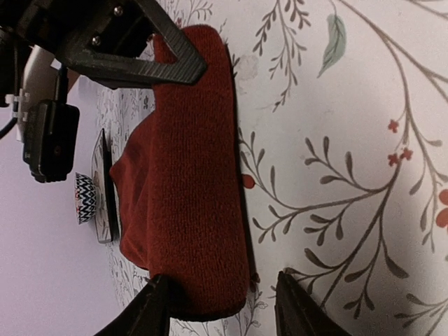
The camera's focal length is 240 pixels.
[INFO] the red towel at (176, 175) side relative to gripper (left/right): left
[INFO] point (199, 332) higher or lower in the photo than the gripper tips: lower
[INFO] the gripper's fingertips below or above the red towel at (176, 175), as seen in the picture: below
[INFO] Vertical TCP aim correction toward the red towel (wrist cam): up
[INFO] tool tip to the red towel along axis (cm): 3.4
